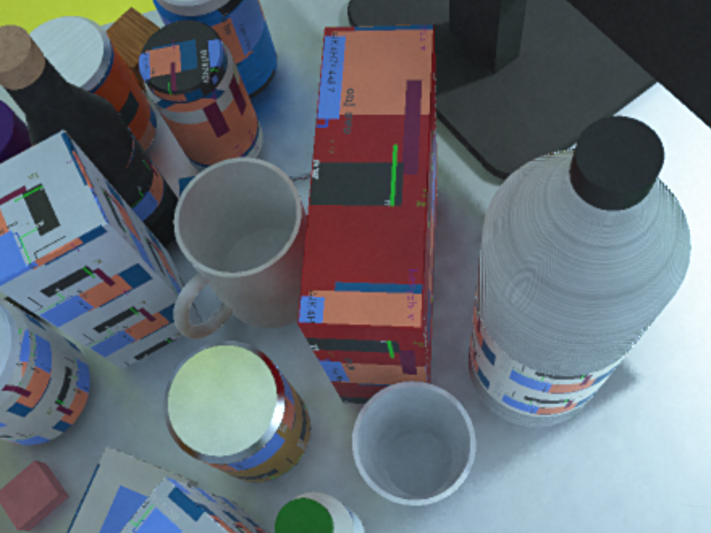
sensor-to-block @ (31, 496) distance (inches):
22.5
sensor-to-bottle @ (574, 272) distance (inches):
13.2
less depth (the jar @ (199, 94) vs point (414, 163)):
point (414, 163)
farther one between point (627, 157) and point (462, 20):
point (462, 20)
